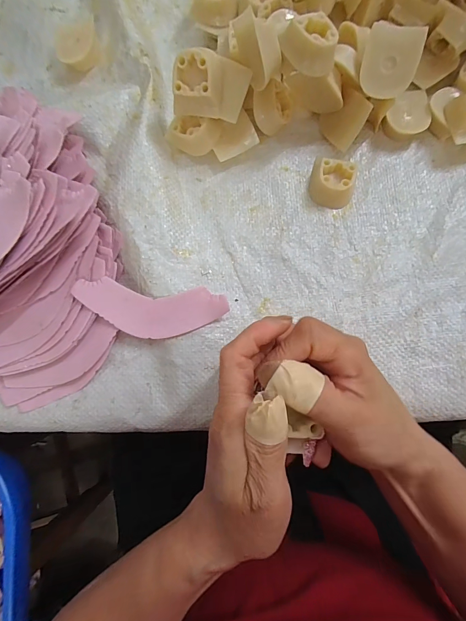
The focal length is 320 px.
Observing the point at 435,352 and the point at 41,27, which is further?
the point at 41,27

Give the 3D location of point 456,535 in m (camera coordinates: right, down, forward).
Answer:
(0.134, 0.135, 0.194)

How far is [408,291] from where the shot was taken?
0.871ft

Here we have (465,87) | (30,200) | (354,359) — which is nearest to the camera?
(354,359)

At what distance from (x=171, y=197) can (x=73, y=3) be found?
0.24 m

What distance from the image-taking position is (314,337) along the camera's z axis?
0.17 m

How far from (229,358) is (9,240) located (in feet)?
0.53

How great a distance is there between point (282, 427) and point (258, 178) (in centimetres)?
22.1

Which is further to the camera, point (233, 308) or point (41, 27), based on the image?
point (41, 27)

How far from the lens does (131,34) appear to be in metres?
0.29

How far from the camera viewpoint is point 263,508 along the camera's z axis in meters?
0.15

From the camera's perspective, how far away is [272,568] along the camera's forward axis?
0.23 metres

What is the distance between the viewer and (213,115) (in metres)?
0.26

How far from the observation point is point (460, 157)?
0.29 meters

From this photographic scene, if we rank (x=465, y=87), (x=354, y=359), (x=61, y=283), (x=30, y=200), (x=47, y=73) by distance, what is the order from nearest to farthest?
(x=354, y=359) < (x=30, y=200) < (x=61, y=283) < (x=465, y=87) < (x=47, y=73)

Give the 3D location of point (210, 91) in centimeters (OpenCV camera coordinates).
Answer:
(-1.7, -16.6, 24.5)

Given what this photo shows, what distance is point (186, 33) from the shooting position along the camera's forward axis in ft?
1.04

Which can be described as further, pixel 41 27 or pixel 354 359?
pixel 41 27

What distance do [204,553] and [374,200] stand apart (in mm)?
288

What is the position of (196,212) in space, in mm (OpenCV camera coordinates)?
(-32, -86, 284)

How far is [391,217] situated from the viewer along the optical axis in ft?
0.92

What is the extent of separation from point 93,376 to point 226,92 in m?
0.25

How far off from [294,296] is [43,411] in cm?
22.3
